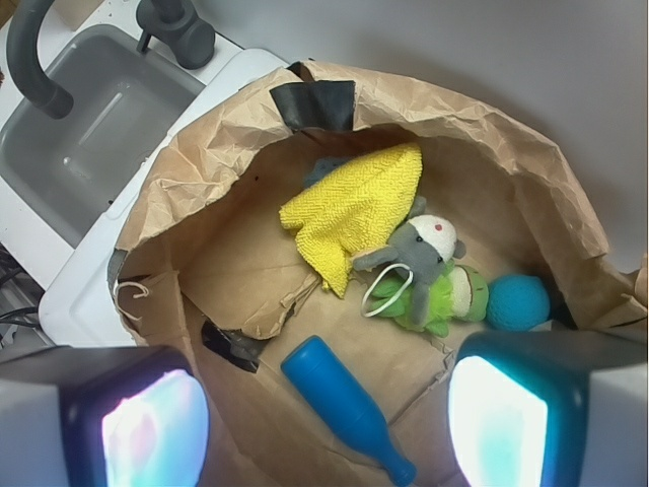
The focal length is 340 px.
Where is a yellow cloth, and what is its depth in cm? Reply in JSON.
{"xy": [355, 209], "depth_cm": 19.3}
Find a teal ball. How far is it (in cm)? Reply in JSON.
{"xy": [517, 301], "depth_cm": 20.4}
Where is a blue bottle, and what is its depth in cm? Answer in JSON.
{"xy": [341, 401], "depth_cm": 20.4}
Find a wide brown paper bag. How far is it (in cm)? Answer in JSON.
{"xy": [528, 171], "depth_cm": 16.2}
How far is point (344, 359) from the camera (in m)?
0.235
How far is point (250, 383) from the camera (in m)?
0.232
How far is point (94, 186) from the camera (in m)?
0.363
